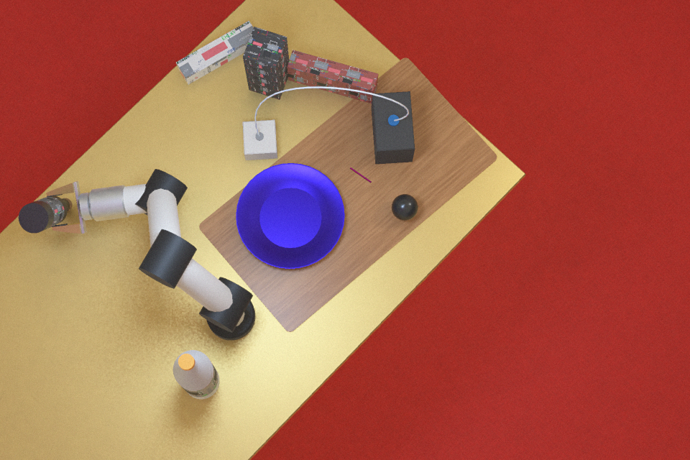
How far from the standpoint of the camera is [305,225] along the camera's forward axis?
115.40 inches

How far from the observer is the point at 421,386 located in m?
3.59

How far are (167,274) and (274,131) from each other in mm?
529

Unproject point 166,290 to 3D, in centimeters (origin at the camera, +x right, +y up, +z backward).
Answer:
(-37.7, -12.8, -290.4)

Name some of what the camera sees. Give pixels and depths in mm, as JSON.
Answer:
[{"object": "bottle", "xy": [196, 374], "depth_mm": 2636}]

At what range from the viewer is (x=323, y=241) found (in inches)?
114.71

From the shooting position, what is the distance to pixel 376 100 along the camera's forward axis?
113.83 inches

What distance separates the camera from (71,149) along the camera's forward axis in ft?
12.22

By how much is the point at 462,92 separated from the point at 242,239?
3.596ft

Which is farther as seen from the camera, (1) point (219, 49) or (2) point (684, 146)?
(2) point (684, 146)

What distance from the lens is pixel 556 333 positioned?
11.877ft

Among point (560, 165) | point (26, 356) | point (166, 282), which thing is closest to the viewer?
point (166, 282)

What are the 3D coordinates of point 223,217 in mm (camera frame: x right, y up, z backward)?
(-259, 27, -2938)

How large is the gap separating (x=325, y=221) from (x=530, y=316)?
913 mm

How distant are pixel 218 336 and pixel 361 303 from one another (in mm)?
308

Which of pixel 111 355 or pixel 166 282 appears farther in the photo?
pixel 111 355

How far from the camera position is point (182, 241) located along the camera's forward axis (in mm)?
2536

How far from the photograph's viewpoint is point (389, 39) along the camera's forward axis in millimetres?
3804
